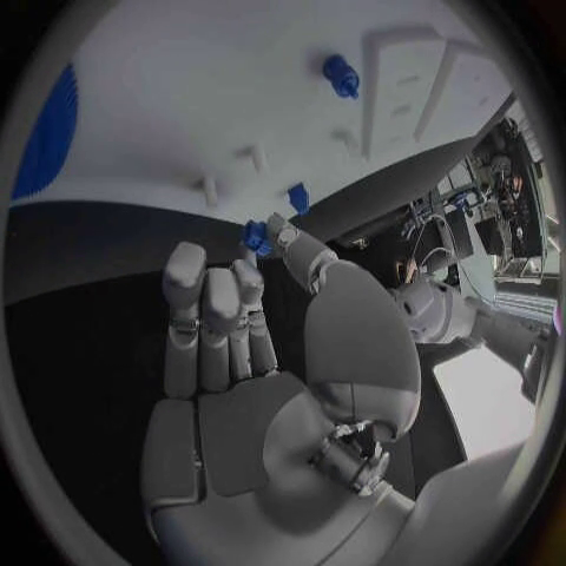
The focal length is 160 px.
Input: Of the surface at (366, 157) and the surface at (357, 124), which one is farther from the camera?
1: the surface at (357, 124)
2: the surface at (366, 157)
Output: 2
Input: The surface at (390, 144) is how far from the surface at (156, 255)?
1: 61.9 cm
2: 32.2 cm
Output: 2
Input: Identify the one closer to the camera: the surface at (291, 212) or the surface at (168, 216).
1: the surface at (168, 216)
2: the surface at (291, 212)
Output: 1
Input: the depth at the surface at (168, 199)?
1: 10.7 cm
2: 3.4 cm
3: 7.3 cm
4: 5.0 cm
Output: 1
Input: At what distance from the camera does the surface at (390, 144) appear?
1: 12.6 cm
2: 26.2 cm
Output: 1
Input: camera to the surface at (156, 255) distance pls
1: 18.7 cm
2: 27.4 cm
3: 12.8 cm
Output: 1
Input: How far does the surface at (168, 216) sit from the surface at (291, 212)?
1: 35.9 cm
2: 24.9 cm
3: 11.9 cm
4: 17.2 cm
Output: 4
